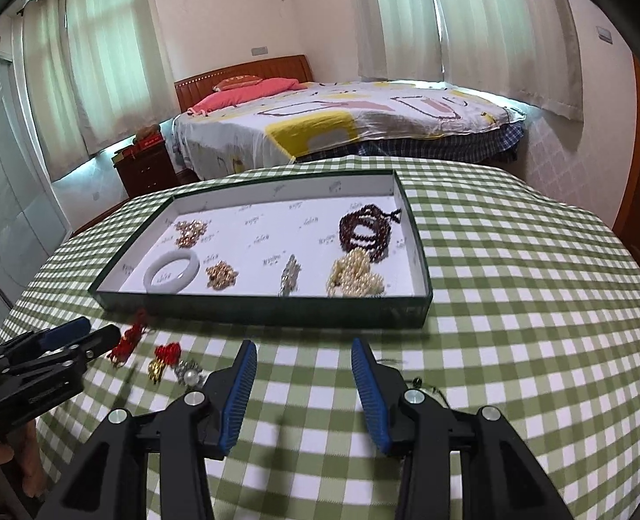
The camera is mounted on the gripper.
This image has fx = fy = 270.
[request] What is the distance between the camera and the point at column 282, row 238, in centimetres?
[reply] 29.0 cm.
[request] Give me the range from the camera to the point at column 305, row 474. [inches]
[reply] 4.5 in.
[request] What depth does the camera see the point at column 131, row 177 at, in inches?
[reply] 66.7 in.
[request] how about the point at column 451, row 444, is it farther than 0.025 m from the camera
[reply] Yes.
